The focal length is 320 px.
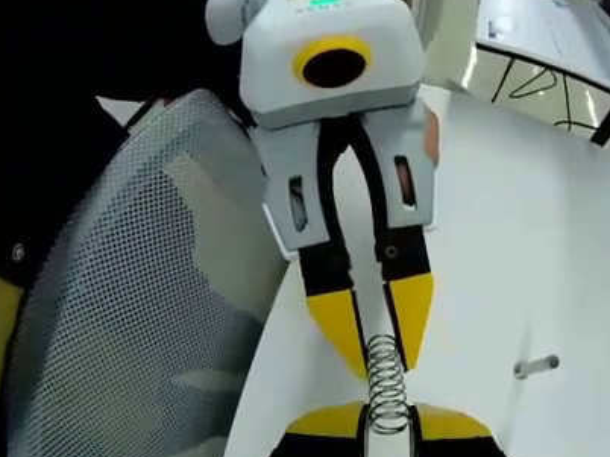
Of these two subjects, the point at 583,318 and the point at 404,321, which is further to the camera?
the point at 583,318

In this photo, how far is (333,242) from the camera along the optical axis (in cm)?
14.4

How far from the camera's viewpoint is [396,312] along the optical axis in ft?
0.45

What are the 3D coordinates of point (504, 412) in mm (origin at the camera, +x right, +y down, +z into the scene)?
(164, 157, 202)

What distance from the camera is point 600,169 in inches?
12.51

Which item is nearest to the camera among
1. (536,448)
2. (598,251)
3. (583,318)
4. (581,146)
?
(536,448)

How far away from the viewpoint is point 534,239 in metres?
0.28

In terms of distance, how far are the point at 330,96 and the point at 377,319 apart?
0.20 m

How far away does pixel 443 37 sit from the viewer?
6.203ft

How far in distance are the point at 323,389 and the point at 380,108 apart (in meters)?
0.22

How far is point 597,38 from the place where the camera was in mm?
267

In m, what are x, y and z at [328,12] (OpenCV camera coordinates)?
(0.003, -0.070, 0.088)

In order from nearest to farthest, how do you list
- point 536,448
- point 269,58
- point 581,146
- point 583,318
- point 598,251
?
point 269,58 → point 536,448 → point 583,318 → point 598,251 → point 581,146

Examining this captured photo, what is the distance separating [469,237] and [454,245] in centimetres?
2.0

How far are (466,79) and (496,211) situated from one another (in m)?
1.70

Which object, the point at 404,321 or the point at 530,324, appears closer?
the point at 404,321

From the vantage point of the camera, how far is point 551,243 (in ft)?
0.90

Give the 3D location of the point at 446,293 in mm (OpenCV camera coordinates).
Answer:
(129, 59, 269)

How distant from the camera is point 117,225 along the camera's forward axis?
0.20 m

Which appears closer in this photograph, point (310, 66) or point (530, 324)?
point (310, 66)

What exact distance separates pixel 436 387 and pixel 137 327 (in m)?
0.25

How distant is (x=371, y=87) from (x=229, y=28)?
2.52 inches

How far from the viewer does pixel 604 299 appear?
0.23m
